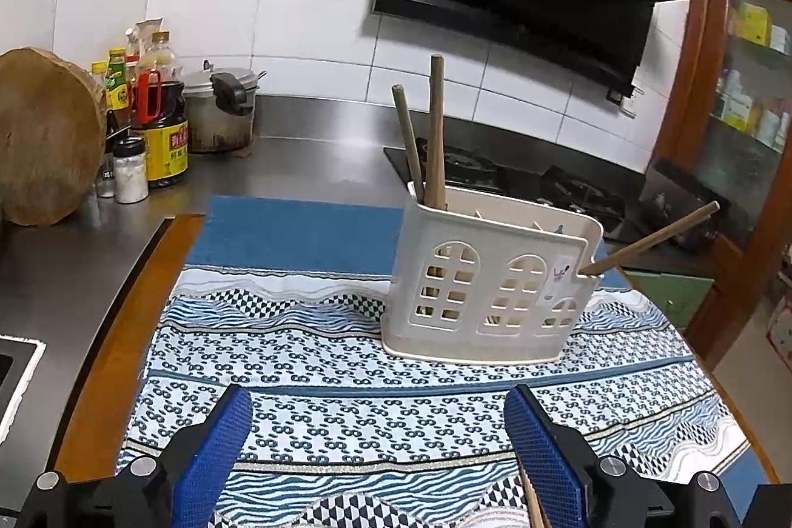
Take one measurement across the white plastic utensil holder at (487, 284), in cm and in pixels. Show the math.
True span: about 15.5 cm
Edge pixels: (477, 362), (511, 198)
Span in pixels = sqrt((511 - 477)^2 + (362 - 198)^2) = 167 px
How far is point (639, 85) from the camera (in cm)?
98.4
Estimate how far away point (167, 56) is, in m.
0.499
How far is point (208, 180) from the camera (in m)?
0.644
